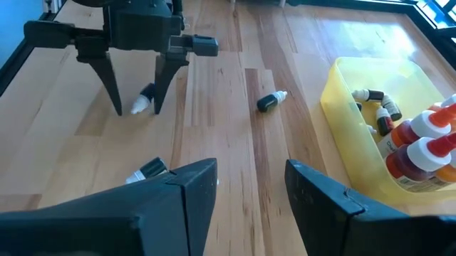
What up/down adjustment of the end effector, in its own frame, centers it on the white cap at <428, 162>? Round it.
Move 0.04 metres down.

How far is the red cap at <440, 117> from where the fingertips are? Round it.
The gap is 0.21 metres.

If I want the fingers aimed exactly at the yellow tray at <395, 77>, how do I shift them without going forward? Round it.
Go 0.23 metres right and 0.01 metres up.

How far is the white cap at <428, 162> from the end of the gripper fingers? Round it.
Approximately 0.18 metres.

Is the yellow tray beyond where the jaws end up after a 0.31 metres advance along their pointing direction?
nope

